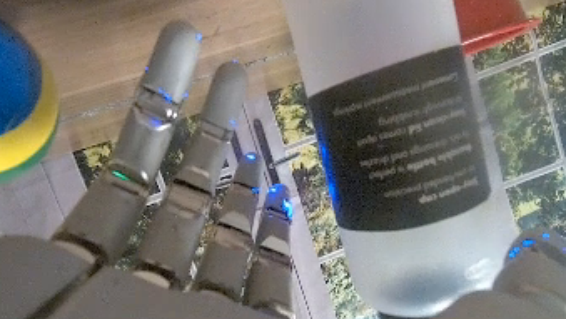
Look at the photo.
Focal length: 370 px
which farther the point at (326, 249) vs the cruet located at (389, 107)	the point at (326, 249)
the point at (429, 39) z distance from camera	128 millimetres
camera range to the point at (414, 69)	126 millimetres
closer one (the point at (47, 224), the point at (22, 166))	the point at (22, 166)
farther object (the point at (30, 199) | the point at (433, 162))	the point at (30, 199)
